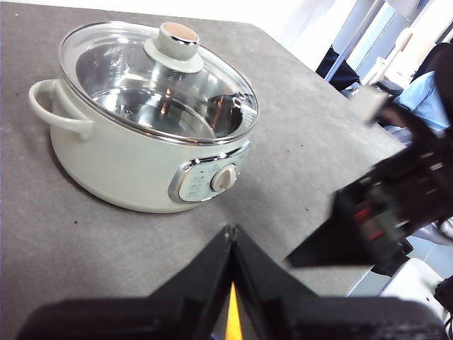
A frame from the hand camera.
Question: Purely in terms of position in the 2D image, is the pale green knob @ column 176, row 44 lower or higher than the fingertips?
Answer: Higher.

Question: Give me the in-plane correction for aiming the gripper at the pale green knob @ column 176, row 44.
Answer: Left by 0.060 m, then up by 0.076 m.

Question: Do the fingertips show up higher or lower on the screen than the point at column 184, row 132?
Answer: Lower.

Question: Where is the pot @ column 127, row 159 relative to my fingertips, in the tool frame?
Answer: Left by 0.107 m, then down by 0.034 m, then forward by 0.206 m.

